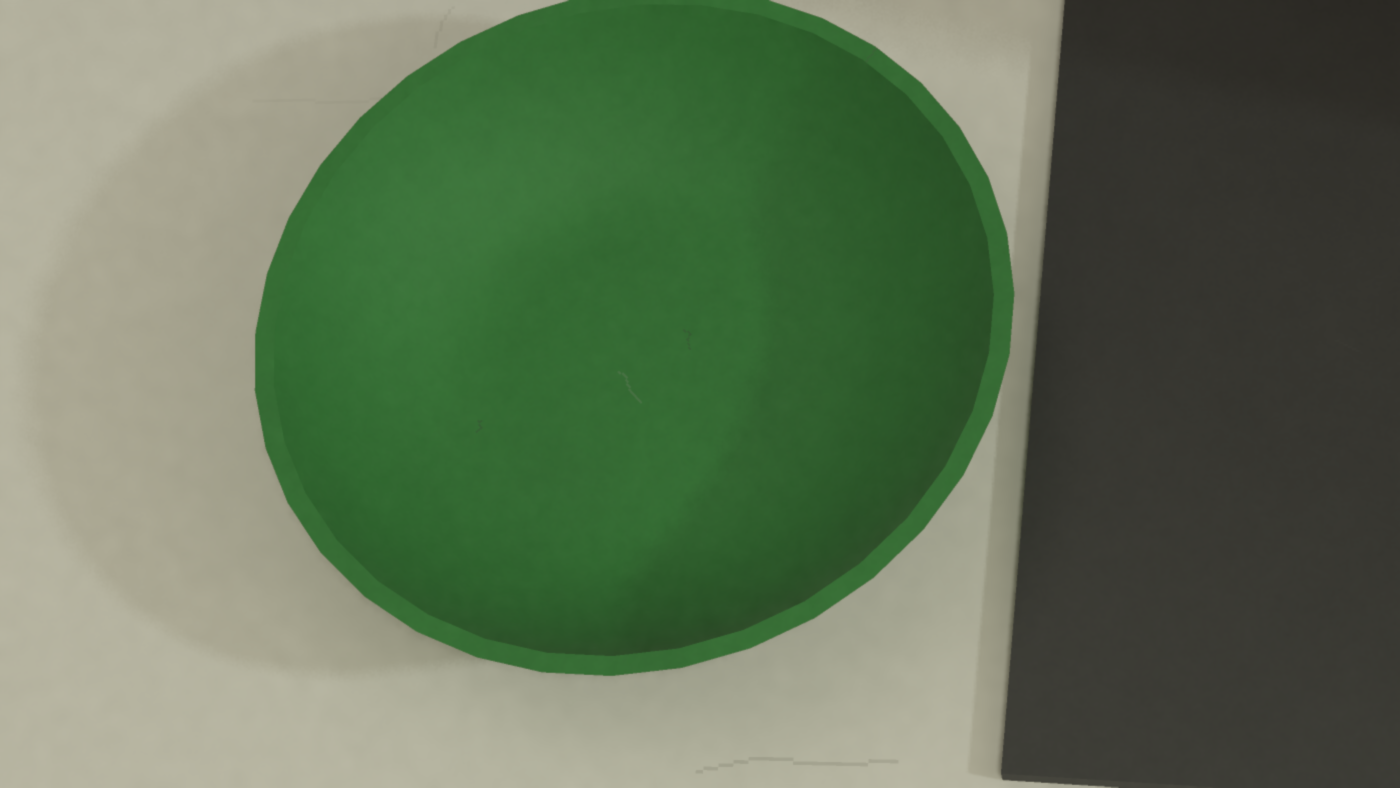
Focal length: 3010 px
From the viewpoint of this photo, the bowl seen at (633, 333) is 47.0 cm away.
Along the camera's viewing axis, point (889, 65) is 45.9 cm out.
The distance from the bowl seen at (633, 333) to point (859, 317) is 3.6 cm.
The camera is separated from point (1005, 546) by 44.9 cm.
